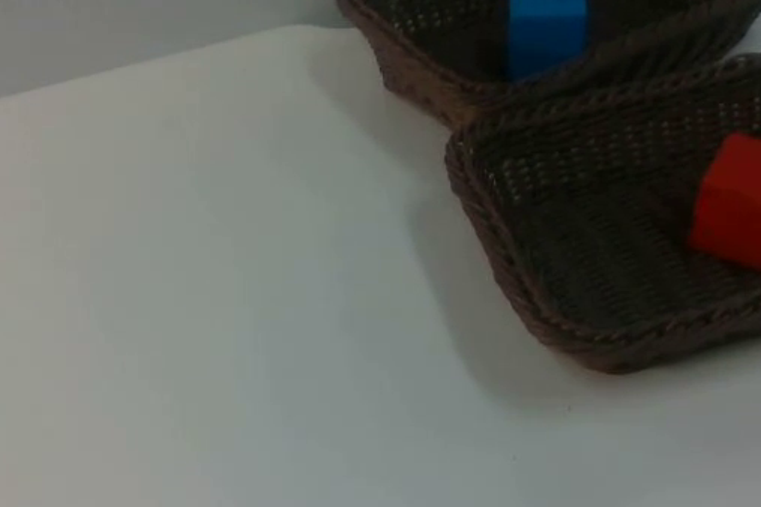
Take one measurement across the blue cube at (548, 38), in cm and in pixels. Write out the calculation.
True size ~ 5.0 cm
Endpoints: (509, 38), (586, 38)
Size in the image = 586 - 509 = 77 px
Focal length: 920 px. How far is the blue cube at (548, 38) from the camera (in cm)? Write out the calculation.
Depth = focal length * true size / size in the image = 920 * 5.0 / 77 = 59.7 cm
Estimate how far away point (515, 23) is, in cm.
60.6
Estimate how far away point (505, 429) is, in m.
0.483
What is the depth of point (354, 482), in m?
0.468
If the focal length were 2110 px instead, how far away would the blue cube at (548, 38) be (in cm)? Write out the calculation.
Depth = focal length * true size / size in the image = 2110 * 5.0 / 77 = 137.0 cm
